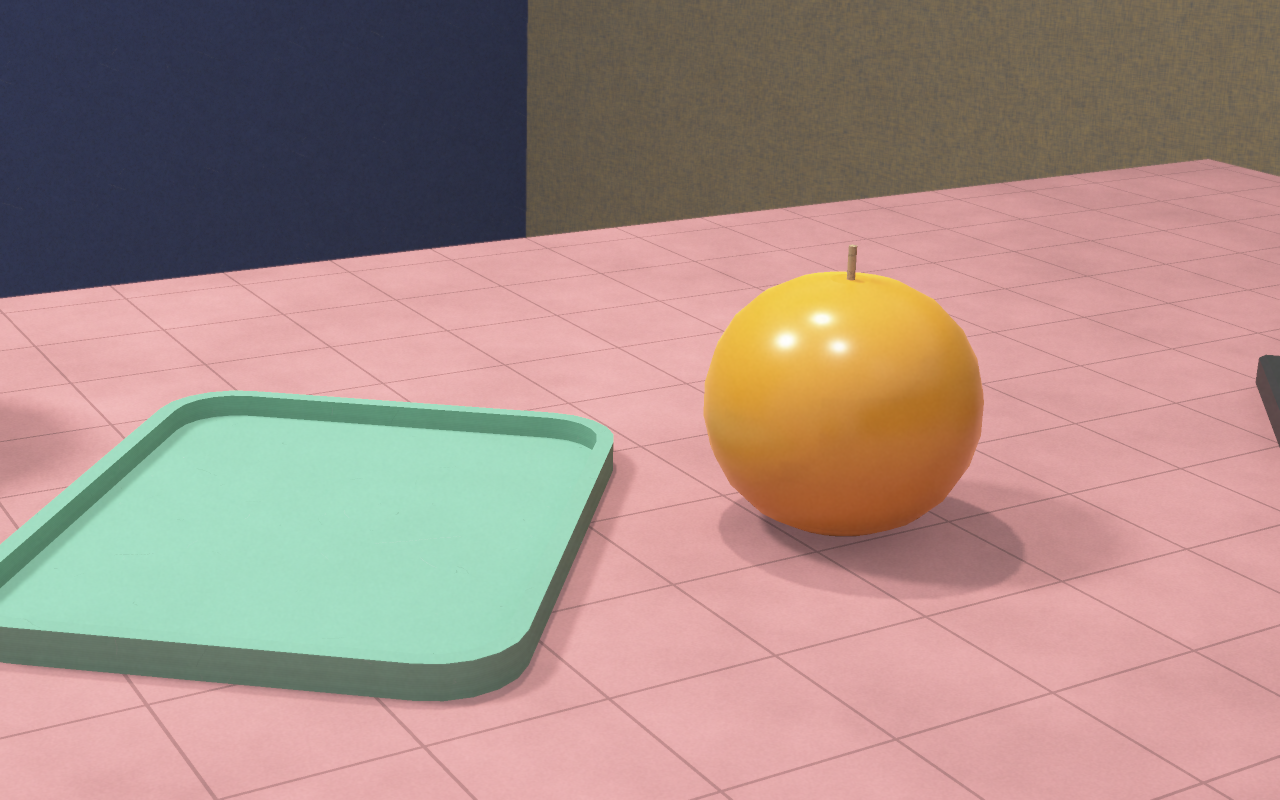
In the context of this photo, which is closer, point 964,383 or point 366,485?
point 964,383

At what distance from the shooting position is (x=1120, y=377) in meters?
0.729

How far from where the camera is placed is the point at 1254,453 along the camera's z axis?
0.652 m

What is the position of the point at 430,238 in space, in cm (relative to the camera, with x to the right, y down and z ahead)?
(-41.4, -31.9, 372.8)

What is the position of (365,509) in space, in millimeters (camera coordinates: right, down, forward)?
(-83, 33, 574)

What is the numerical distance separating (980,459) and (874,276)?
0.103 meters

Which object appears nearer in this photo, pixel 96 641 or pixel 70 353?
pixel 96 641

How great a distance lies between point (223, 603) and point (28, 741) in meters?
0.078

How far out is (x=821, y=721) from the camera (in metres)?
0.461

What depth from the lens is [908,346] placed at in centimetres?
53.5

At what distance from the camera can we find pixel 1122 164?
10.068 ft

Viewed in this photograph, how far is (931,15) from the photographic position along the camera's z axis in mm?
3225

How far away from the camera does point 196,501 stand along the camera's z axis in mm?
576

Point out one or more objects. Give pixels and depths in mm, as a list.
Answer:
- tray (310, 546): 546 mm

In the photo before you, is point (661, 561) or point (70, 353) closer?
point (661, 561)

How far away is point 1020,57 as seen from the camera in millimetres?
3139

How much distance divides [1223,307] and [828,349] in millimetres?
360

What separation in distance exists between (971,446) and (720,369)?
7.7cm
